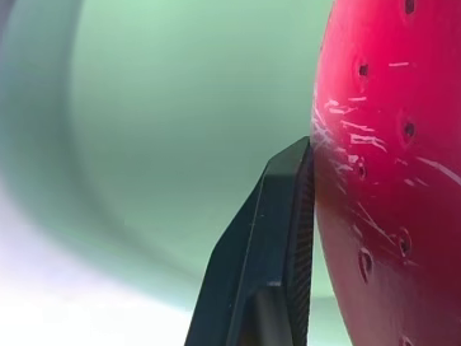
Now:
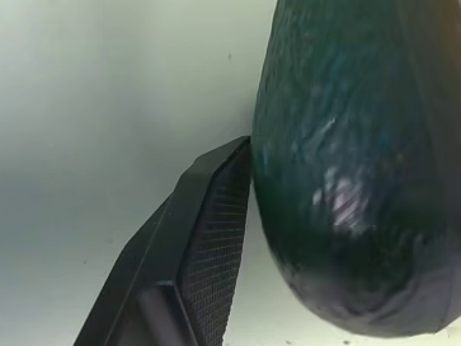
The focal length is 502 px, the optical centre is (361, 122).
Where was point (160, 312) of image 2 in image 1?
on the gripper
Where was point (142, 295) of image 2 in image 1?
on the gripper
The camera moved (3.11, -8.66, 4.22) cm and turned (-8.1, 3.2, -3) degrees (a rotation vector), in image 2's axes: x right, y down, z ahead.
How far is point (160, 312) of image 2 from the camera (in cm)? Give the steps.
Same point in image 1: it moves with the camera, so can't triangulate
Depth by eye ≈ 7.8 cm
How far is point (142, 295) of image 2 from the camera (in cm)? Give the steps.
Same point in image 1: it moves with the camera, so can't triangulate
Depth by eye ≈ 7.4 cm
